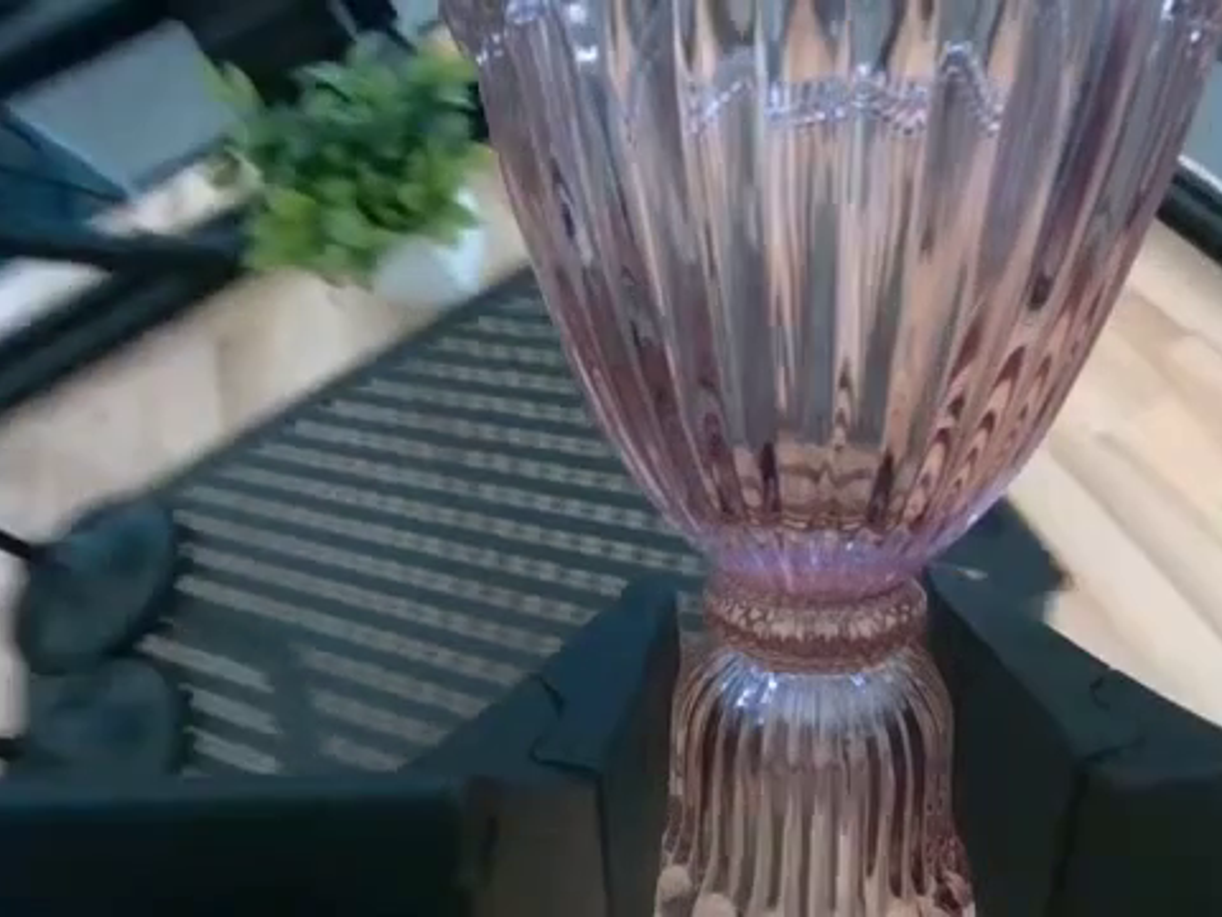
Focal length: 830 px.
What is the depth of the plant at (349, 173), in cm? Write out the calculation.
True size: about 11.6 cm
Edge pixels: (338, 62), (361, 282)
Apparent size = sqrt((361 - 338)^2 + (282 - 62)^2) = 221 px
Distance from the camera = focal length * true size / apparent size = 830 * 11.6 / 221 = 43.6 cm
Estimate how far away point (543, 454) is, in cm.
28.4
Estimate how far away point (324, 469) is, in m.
0.30
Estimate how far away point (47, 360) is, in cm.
59.4
